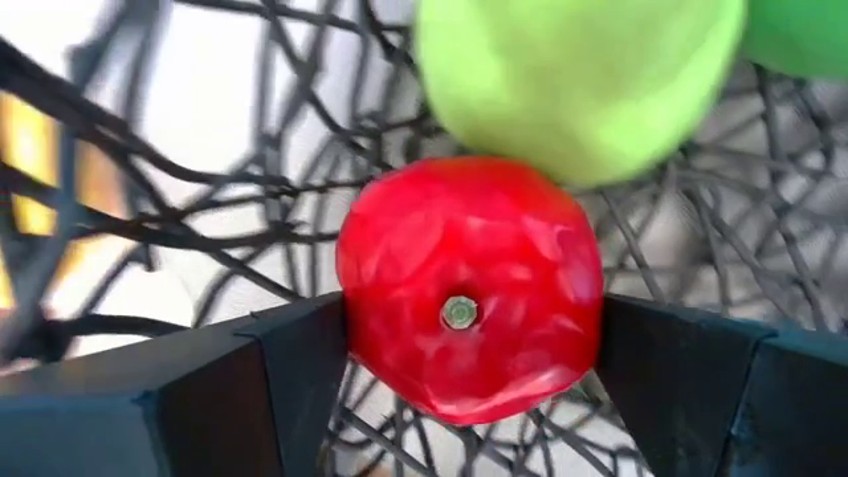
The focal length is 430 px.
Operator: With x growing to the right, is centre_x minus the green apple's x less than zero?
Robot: yes
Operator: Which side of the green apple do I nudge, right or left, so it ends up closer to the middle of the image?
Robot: right
